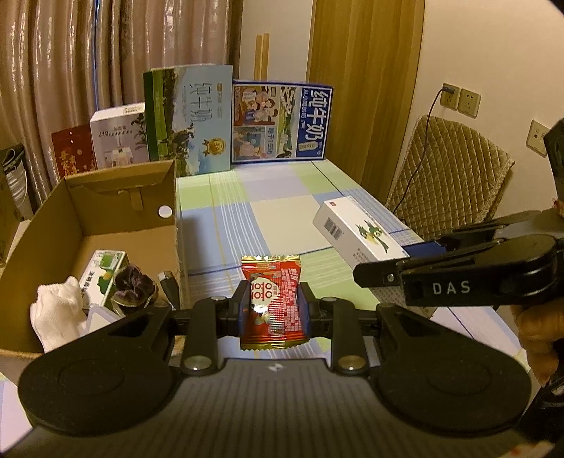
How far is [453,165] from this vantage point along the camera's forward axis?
0.740 metres

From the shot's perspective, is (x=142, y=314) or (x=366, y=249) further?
(x=366, y=249)

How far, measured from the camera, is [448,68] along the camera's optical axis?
692mm

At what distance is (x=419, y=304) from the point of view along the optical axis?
0.383 ft

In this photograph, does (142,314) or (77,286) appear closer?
(142,314)

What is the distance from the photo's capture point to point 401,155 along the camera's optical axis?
3.368ft

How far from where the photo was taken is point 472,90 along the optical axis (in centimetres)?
63.2

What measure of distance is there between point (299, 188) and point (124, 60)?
1254 mm

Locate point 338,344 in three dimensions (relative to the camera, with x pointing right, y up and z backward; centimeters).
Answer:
(1.8, -3.6, -7.0)

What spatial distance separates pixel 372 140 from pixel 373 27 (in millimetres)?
442

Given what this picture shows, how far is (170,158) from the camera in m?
0.582

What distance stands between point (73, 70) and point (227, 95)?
1.174 metres

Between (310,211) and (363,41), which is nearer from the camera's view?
(310,211)

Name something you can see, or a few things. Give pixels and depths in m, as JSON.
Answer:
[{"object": "cardboard box", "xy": [105, 218], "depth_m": 0.406}]

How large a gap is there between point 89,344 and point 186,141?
58.7 cm

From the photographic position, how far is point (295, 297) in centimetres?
14.9

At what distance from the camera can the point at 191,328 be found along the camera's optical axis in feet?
0.256

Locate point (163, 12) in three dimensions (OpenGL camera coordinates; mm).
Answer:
(-589, 1111, -955)
